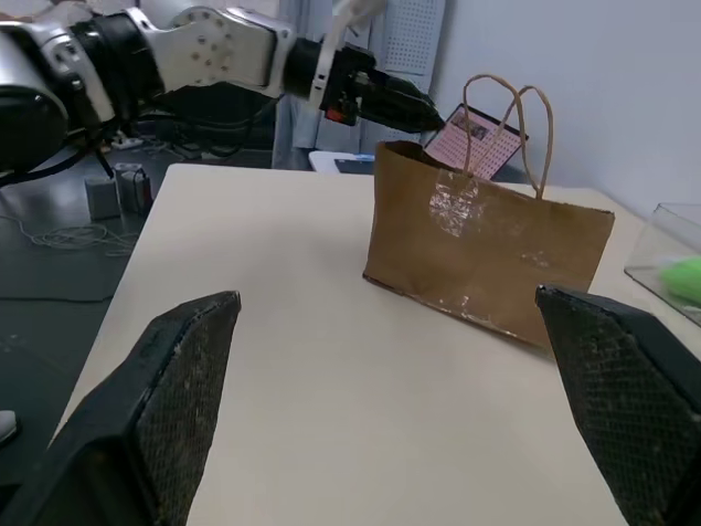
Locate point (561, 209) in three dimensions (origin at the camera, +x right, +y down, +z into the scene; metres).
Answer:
(0.183, -0.047, 0.381)

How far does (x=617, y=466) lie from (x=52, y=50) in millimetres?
359

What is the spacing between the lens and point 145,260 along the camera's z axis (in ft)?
1.366

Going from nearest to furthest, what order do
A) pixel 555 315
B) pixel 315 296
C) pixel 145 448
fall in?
pixel 145 448 → pixel 555 315 → pixel 315 296

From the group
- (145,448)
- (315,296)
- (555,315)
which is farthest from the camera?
(315,296)

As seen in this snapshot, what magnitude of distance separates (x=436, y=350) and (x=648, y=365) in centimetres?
31.4

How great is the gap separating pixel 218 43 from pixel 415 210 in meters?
0.223

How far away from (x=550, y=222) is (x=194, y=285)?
0.321 meters

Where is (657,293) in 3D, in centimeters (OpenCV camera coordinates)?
(36.6, 3.6, 52.2)

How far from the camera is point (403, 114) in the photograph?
392 millimetres

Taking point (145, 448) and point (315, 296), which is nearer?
point (145, 448)

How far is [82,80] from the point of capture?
0.293 m

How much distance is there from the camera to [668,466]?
6.2 centimetres

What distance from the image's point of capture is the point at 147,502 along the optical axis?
6.1 centimetres

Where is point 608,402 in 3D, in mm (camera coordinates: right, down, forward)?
(45, 24, 76)

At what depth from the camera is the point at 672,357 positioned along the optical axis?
0.066m

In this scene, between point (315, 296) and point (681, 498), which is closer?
point (681, 498)

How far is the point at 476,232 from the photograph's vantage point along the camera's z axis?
1.353ft

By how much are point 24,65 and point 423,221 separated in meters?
0.326

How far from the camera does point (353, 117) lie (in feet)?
1.279

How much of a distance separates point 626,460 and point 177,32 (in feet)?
1.198

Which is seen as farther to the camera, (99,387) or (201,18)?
(201,18)

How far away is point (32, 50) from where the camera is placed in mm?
275
